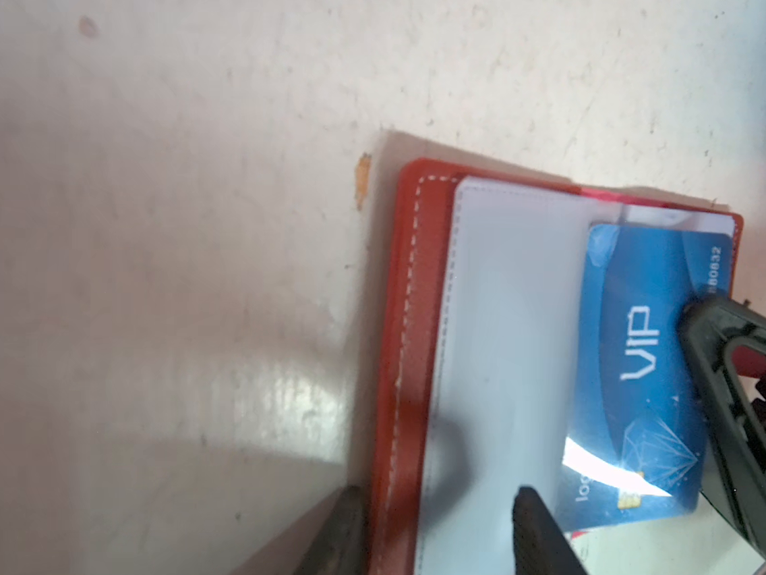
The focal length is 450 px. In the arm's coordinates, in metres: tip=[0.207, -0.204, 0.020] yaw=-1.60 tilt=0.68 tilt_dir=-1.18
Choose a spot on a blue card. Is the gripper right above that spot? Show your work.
Blue card: at (635, 441)
Where the gripper would land: (427, 511)
Error right in the picture ~ 0.071 m
Error up in the picture ~ -0.009 m (measured in the arm's xy plane; from this camera angle, the point appears above the landing spot)
Picture right, in the arm's axes = (cos(yaw), sin(yaw)) = (cos(-1.60), sin(-1.60)) = (-0.029, -1.000)
Picture up, in the arm's axes = (-sin(yaw), cos(yaw)) = (1.000, -0.029)
Move = error right * picture right + error up * picture up = 0.071 * (-0.029, -1.000) + (-0.009) * (1.000, -0.029) = (-0.011, -0.071) m
New position = tip + move = (0.207, -0.204) + (-0.011, -0.071) = (0.196, -0.275) m
Distance to move = sqrt((-0.011)**2 + (-0.071)**2) = 0.072 m
Lined up (within 0.02 m)? 0.072 >= 0.02, so no
